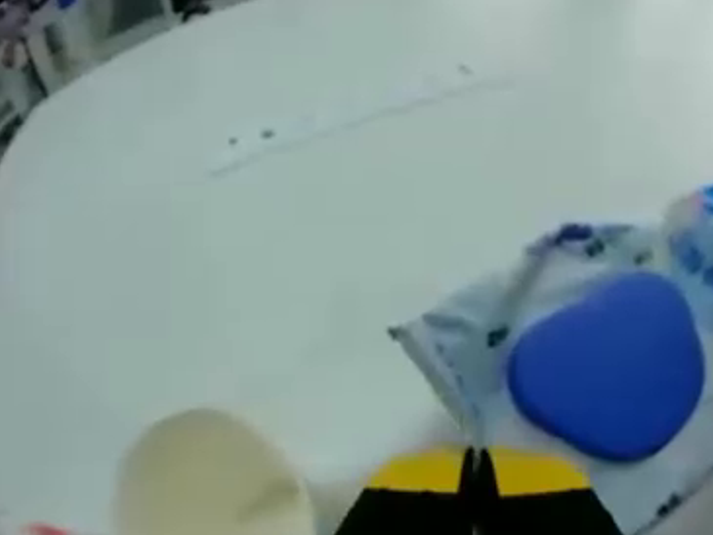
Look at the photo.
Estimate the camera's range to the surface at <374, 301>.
Roughly 0.221 metres
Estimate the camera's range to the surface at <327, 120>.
Roughly 0.340 metres
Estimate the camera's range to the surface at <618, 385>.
Roughly 0.127 metres
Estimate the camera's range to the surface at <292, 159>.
Roughly 0.313 metres
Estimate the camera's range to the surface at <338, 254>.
Roughly 0.246 metres
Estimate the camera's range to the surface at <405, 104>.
Roughly 0.338 metres
